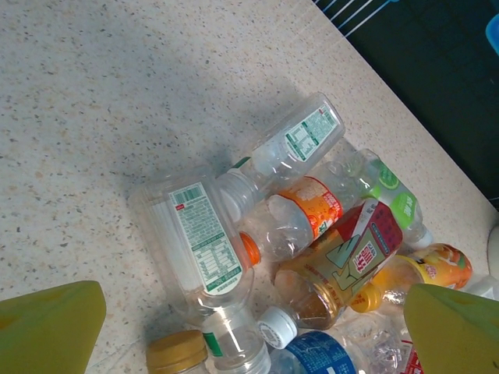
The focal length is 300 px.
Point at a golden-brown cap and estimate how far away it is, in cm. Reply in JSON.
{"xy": [177, 352], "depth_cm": 19.4}
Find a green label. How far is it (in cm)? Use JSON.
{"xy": [212, 343], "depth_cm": 21.3}
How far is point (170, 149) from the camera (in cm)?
27.1
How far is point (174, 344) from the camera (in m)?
0.20
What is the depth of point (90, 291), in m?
0.09
